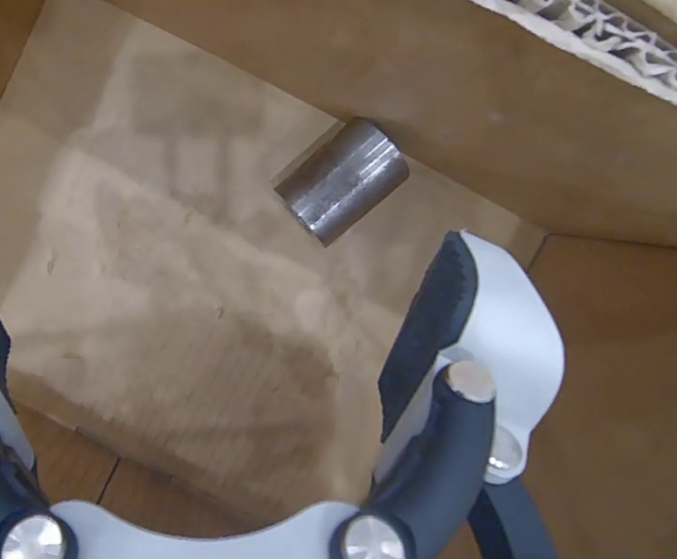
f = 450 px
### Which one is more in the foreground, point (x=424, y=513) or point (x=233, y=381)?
point (x=424, y=513)

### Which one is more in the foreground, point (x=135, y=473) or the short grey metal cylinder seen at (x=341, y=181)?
the short grey metal cylinder seen at (x=341, y=181)

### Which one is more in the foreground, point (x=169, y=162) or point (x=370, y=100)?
point (x=370, y=100)

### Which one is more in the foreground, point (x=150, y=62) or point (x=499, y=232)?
point (x=150, y=62)

